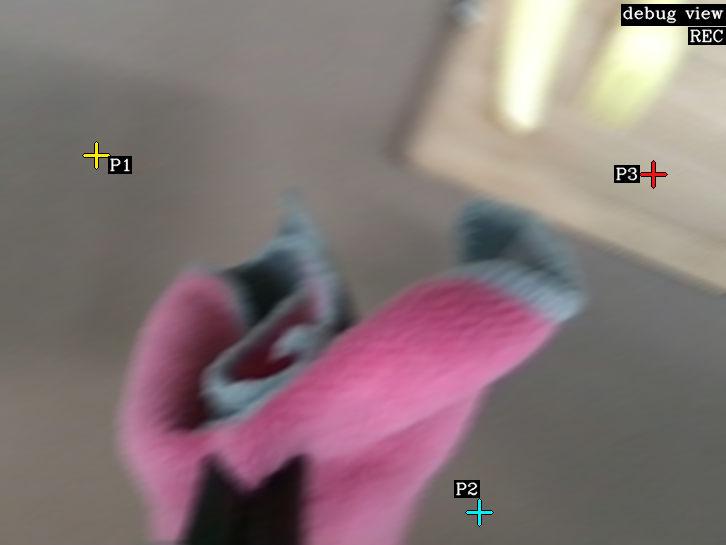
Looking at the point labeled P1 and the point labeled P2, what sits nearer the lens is the point labeled P1.
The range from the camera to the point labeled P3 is 404 mm.
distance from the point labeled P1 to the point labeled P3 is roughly 239 mm
